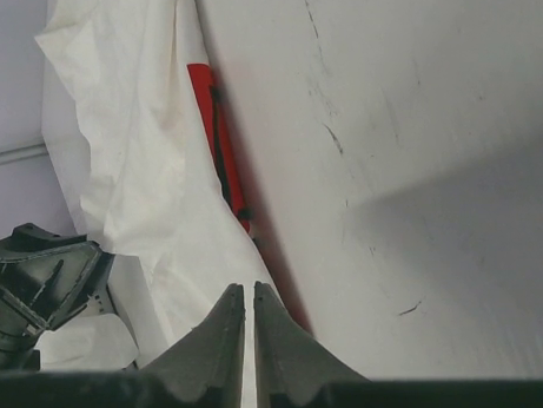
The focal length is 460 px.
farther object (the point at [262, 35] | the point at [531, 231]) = point at [262, 35]
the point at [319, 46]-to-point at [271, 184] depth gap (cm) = 5.1
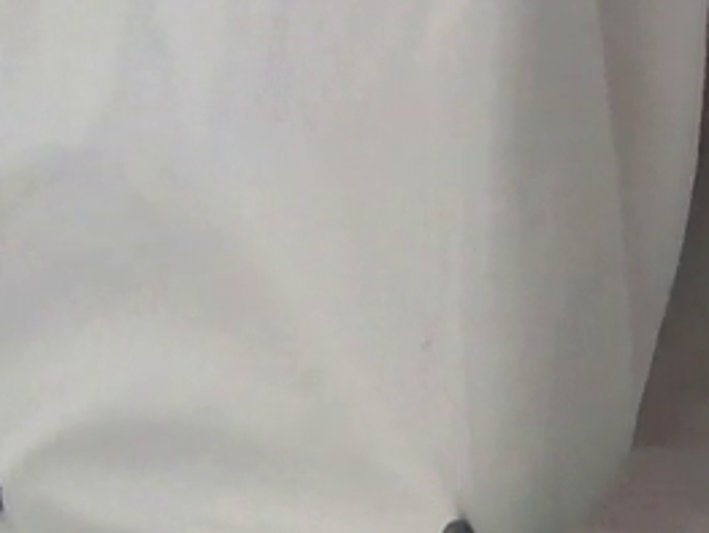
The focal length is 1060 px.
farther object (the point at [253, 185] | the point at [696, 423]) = point at [253, 185]
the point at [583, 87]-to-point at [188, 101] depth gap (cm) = 11.2
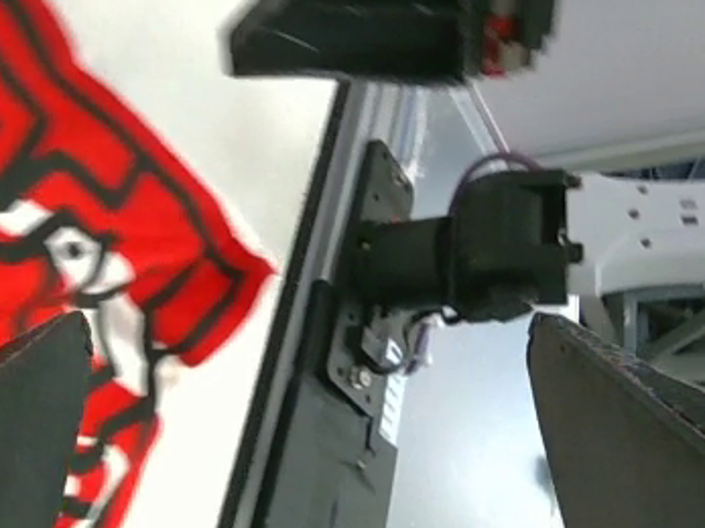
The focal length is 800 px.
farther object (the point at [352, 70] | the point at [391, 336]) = point at [391, 336]
